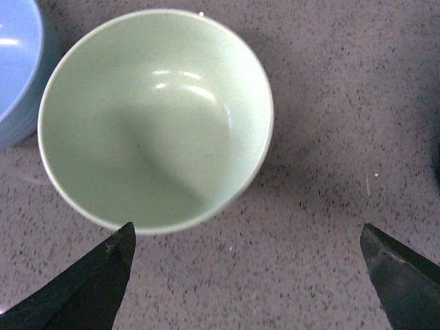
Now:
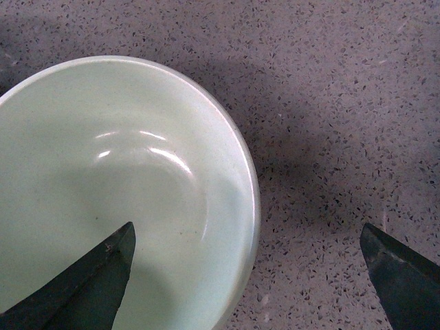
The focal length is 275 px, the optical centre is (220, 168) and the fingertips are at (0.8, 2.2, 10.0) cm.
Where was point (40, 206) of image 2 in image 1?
[97, 130]
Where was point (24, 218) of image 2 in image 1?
[84, 137]
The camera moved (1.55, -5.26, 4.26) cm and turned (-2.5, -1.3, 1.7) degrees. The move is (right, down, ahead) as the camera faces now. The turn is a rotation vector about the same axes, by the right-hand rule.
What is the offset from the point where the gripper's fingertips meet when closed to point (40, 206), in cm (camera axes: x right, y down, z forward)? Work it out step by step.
Match in image 1: (97, 130)
Lens distortion: small
With the camera's turn undone = (97, 130) rotated by (2.5, 1.3, -1.7) degrees = (102, 122)
Disparity in y = 122 - 206 = -84 px
Pixels from centre = 122 - 168 = -46 px
Depth = (focal length * move down - pixels from centre * move ahead) / disparity = (275 * (-5.26) - (-46) * 4.26) / (-84) = (-1446.5 - (-195.96)) / (-84) = -1250.54 / (-84) = 14.9 cm
Right of the camera ~ -9.9 cm
Down from the camera ~ 2.1 cm
From the fingertips = (right, down, depth) - fingertips = (-9.9, 2.1, 14.9) - (0.8, 2.2, 10.0) = (-10.7, -0.1, 4.9) cm
Is that point where the fingertips would close? no
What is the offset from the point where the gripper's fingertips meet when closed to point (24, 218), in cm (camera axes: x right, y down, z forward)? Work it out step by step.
Match in image 1: (84, 137)
Lens distortion: small
With the camera's turn undone = (84, 137) rotated by (2.5, 1.3, -1.7) degrees = (90, 129)
Disparity in y = 129 - 218 = -89 px
Pixels from centre = 129 - 168 = -39 px
Depth = (focal length * move down - pixels from centre * move ahead) / disparity = (275 * (-5.26) - (-39) * 4.26) / (-89) = (-1446.5 - (-166.14)) / (-89) = -1280.36 / (-89) = 14.4 cm
Right of the camera ~ -10.4 cm
Down from the camera ~ 2.7 cm
From the fingertips = (right, down, depth) - fingertips = (-10.4, 2.7, 14.4) - (0.8, 2.2, 10.0) = (-11.2, 0.5, 4.4) cm
Is that point where the fingertips would close? no
